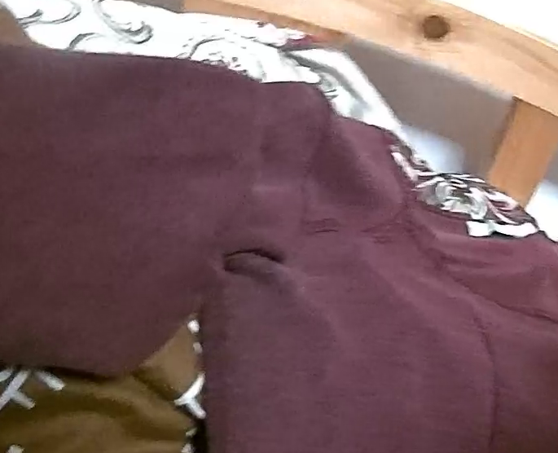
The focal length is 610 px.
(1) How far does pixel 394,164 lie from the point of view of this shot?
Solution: Roughly 406 mm
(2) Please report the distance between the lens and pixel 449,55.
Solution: Roughly 434 mm
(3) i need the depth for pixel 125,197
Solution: Roughly 202 mm
